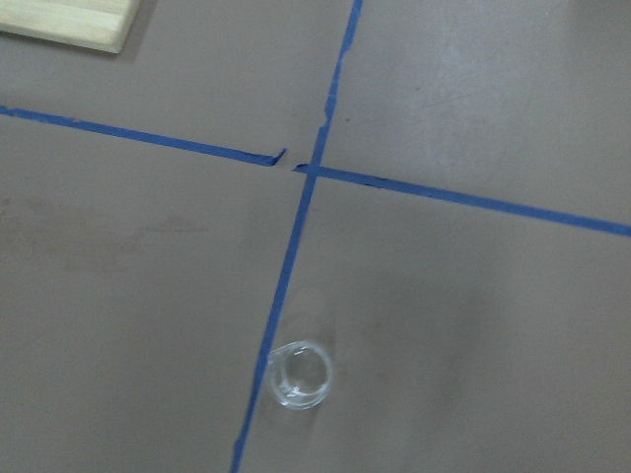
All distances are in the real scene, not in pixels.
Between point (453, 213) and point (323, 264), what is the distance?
12.8 cm

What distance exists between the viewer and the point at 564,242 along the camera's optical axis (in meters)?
0.406

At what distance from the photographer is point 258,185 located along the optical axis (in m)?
0.445

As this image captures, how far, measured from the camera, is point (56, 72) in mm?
494

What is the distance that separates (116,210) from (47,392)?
7.17 inches

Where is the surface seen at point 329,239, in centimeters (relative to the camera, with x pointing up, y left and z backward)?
(-0.5, -1.2, -42.7)

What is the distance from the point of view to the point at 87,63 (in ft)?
1.616

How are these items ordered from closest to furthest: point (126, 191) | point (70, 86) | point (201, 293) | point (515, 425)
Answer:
point (515, 425) < point (201, 293) < point (126, 191) < point (70, 86)

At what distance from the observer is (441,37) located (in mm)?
458

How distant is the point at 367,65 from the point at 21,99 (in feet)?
1.224

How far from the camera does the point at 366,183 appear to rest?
0.435 meters

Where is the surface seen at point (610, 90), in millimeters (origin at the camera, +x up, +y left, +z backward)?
(137, -278, -430)

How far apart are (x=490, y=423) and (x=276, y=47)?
1.346 feet

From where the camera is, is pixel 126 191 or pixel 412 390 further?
pixel 126 191

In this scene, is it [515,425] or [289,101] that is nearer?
[515,425]

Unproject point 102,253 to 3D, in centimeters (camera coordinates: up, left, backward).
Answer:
(-1.8, 21.0, -44.7)

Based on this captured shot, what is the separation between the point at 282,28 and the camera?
1.568 ft

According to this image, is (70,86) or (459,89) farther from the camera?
(70,86)

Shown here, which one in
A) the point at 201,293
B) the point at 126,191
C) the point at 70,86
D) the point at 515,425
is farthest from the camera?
the point at 70,86

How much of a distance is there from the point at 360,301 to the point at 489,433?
153 mm

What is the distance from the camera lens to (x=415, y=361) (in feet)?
1.306

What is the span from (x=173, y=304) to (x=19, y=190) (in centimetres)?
20.8

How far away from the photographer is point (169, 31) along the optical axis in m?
0.491
